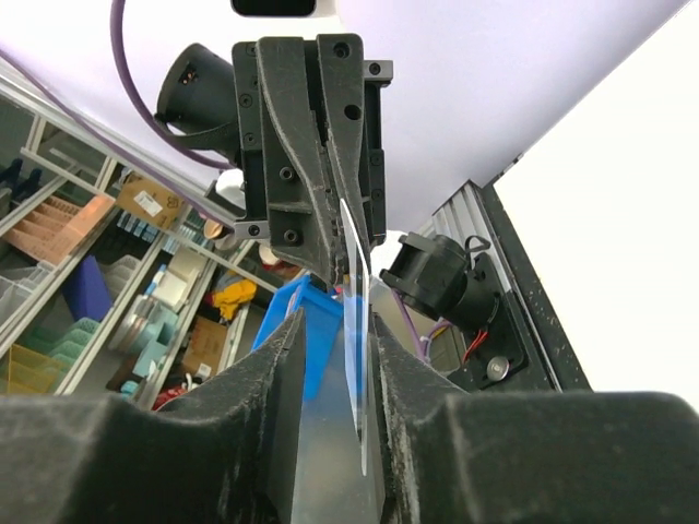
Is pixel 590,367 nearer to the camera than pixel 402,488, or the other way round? pixel 402,488
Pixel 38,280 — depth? 209.1 cm
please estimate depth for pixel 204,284 262.9 cm
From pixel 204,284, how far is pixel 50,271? 79.2 cm
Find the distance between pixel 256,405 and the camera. 7.6 cm
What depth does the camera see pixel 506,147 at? 71.4 cm
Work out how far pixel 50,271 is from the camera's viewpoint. 212.9 cm
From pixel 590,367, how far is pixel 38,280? 245.1 cm
